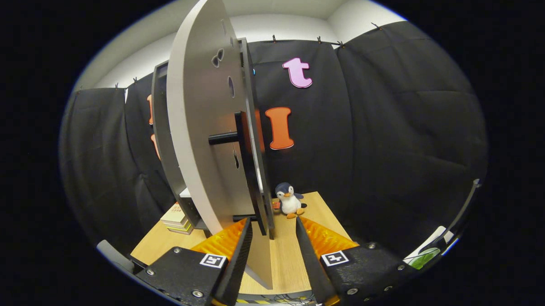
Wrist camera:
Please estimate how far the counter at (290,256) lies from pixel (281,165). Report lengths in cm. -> 64.8 centimeters.
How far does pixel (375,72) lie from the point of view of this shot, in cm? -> 62.5 centimeters.
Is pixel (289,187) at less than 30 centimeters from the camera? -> No.
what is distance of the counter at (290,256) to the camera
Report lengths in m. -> 0.429 meters.
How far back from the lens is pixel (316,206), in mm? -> 740 millimeters.
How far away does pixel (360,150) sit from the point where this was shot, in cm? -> 89.9 centimeters.
